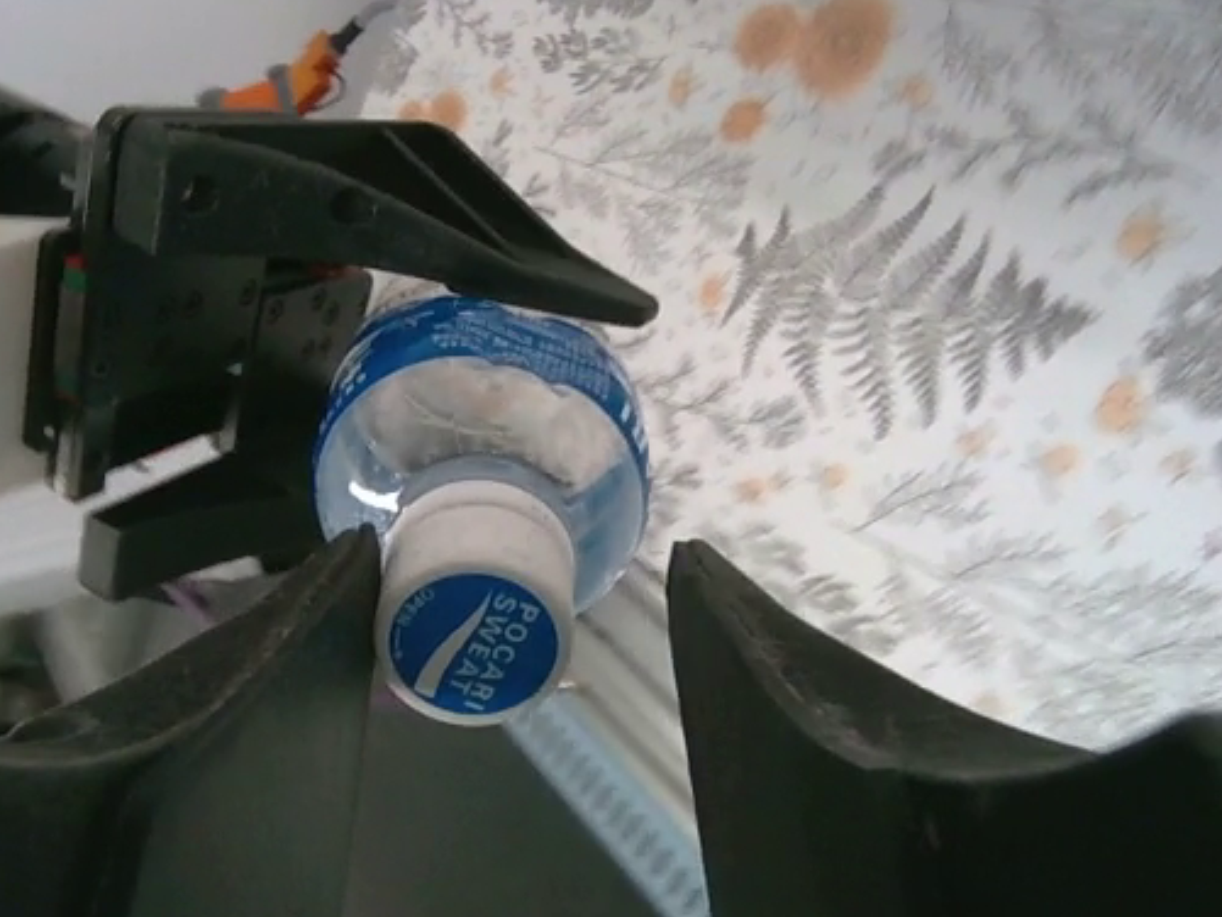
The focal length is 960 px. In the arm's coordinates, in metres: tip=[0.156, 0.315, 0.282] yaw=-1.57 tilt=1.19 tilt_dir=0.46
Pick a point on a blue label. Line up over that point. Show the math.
Blue label: pixel (474, 642)
Going straight down, the gripper lands at: (1107, 547)
Offset right in the image ≈ 0.002 m
Offset up in the image ≈ -0.012 m
Image right, in the arm's axes = (cos(yaw), sin(yaw)) = (cos(-1.57), sin(-1.57)) = (0.001, -1.000)
Image up, in the arm's axes = (-sin(yaw), cos(yaw)) = (1.000, 0.001)
Move = offset right * image right + offset up * image up = 0.002 * (0.001, -1.000) + (-0.012) * (1.000, 0.001) = (-0.012, -0.002) m
Target = tip + move = (0.156, 0.315) + (-0.012, -0.002) = (0.144, 0.313) m
Length of the move = sqrt((-0.012)^2 + (-0.002)^2) = 0.012 m
Already lined up (within 0.02 m)? 0.012 < 0.02, so yes
